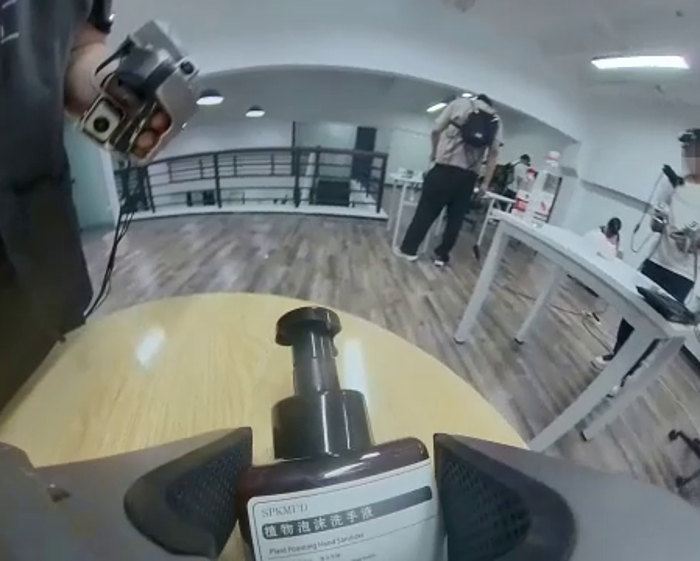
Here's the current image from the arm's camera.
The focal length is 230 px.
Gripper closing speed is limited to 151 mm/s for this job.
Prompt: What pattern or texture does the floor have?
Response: Wood-grain planks

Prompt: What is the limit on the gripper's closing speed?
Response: 151 mm/s

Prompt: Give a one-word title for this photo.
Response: Workspace

Prompt: how far away is the round yellow table seen at (155, 365) from the camera in this shot
I need it in meters.
Response: 0.21 m

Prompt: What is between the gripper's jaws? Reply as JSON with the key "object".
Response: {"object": "pump bottle"}

